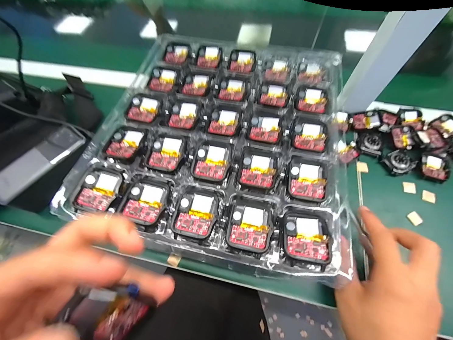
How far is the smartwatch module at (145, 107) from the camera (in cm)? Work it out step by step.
Opposite edges: (129, 106), (158, 113)
True span: about 3.6 cm
Apparent span = sqrt((158 - 129)^2 + (113 - 106)^2) = 30 px
Focal length: about 190 px
Distance = focal length * true span / apparent span = 190 * 3.6 / 30 = 22.8 cm
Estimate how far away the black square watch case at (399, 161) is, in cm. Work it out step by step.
Opposite edges: (387, 171), (409, 153)
True span: about 4.3 cm
Apparent span = sqrt((409 - 387)^2 + (171 - 153)^2) = 28 px
Distance = focal length * true span / apparent span = 190 * 4.3 / 28 = 29.2 cm
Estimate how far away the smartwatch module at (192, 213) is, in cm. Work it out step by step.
Opposite edges: (204, 189), (189, 237)
True span: about 4.6 cm
Apparent span = sqrt((204 - 189)^2 + (237 - 189)^2) = 50 px
Distance = focal length * true span / apparent span = 190 * 4.6 / 50 = 17.5 cm
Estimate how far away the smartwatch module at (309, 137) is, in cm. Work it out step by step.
Opposite edges: (292, 132), (327, 138)
True span: about 3.9 cm
Apparent span = sqrt((327 - 292)^2 + (138 - 132)^2) = 36 px
Distance = focal length * true span / apparent span = 190 * 3.9 / 36 = 20.6 cm
